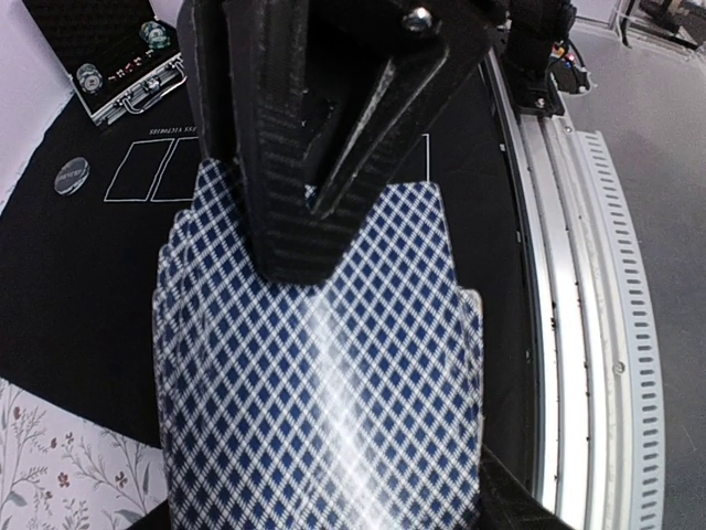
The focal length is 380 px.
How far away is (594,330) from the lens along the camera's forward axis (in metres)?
0.279

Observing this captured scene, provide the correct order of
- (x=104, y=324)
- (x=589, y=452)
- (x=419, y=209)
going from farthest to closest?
(x=104, y=324)
(x=589, y=452)
(x=419, y=209)

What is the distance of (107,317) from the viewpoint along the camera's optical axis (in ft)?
1.050

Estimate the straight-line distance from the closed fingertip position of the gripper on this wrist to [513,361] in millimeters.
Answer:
210

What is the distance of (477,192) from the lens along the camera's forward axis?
13.45 inches

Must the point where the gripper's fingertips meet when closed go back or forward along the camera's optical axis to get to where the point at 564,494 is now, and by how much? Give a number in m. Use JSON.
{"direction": "forward", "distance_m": 0.130}

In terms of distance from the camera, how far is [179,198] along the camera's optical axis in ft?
1.236

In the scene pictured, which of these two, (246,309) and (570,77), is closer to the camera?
(246,309)

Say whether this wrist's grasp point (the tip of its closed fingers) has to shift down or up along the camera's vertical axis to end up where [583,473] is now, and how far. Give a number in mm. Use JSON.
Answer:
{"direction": "down", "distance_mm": 119}

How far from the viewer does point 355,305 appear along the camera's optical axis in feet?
0.231

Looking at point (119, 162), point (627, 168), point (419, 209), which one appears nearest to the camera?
point (419, 209)

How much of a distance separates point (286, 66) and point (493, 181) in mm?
326

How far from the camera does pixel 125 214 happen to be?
0.375 m

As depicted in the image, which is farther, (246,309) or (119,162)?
(119,162)

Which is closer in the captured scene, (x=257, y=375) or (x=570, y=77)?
(x=257, y=375)

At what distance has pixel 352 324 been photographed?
0.069m

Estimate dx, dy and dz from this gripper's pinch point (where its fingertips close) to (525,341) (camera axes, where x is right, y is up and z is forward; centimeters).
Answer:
(13.8, -1.2, 17.7)

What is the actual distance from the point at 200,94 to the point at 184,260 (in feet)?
0.145

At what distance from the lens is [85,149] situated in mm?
439

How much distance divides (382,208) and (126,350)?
1.063ft

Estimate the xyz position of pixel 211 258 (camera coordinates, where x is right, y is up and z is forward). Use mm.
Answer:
(-25, 0, 66)

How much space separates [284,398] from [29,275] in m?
0.488

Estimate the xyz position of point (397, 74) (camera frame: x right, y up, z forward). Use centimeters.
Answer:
(1.0, 4.0, 7.4)

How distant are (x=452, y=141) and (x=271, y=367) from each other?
1.195ft

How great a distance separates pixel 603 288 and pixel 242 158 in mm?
345

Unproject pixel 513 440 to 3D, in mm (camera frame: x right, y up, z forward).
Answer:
(117, -128, 231)

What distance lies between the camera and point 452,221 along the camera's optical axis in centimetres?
33.1
